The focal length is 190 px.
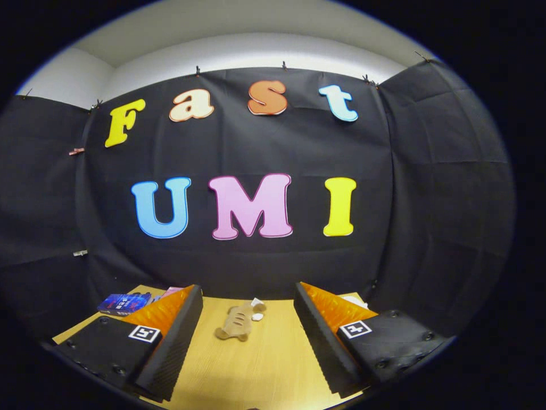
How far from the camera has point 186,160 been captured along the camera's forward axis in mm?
743

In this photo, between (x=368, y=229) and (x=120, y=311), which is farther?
(x=368, y=229)

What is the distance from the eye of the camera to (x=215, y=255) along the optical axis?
0.779 meters

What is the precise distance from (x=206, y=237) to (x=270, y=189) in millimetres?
366

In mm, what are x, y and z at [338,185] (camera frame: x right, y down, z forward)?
(298, -99, 806)

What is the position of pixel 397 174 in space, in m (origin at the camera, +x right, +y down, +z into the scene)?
(0.655, -0.185, 0.803)

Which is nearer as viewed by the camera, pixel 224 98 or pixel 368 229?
pixel 224 98

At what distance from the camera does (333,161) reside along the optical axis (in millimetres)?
799

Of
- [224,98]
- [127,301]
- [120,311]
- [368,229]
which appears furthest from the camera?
[368,229]

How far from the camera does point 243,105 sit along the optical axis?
749 millimetres

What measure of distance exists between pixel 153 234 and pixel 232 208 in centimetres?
42.2

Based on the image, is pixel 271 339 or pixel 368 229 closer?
pixel 271 339

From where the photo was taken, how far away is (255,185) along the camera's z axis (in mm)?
771

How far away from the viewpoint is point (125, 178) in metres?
0.725

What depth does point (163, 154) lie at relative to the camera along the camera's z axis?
732mm

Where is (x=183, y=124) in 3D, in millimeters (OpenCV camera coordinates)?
(-406, -443, 730)

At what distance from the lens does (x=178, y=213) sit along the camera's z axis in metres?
0.755

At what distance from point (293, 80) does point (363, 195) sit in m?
0.745

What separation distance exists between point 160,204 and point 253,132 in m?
0.568

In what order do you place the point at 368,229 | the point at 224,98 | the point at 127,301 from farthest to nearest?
the point at 368,229 > the point at 224,98 > the point at 127,301

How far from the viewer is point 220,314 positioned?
610 millimetres

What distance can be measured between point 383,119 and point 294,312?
1.181m

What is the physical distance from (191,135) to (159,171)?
0.243 metres
